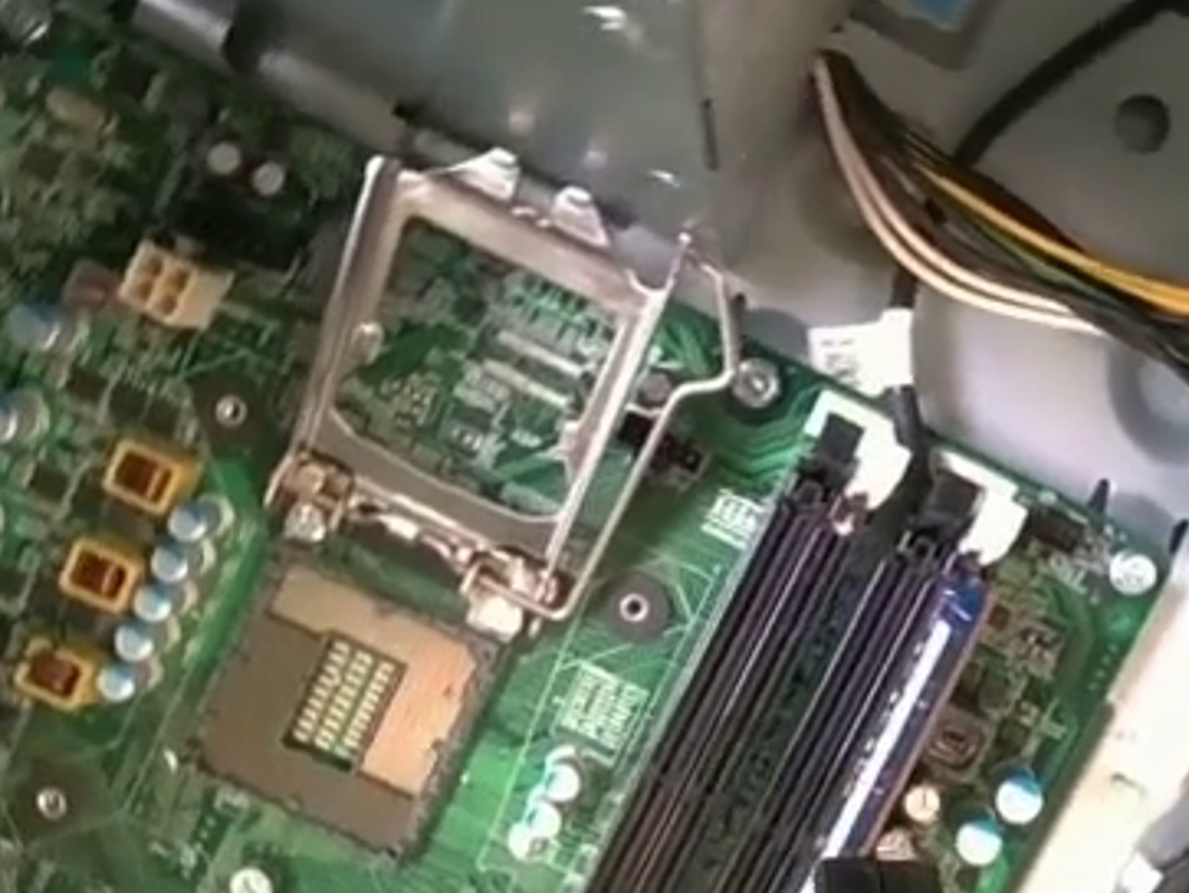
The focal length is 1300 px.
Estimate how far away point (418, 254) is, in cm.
21.3
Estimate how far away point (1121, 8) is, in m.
0.221
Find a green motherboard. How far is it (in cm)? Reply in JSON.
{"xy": [198, 776], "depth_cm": 22.3}
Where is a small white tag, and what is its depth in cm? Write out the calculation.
Location: (868, 352)
Edge pixels: (809, 352), (911, 352)
Size in pixels = 911 - 809 = 102 px
Physical size ≈ 1.8 cm
Distance = focal length · physical size / size in pixels = 1300 · 1.8 / 102 = 22.9 cm
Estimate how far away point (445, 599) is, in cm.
22.0
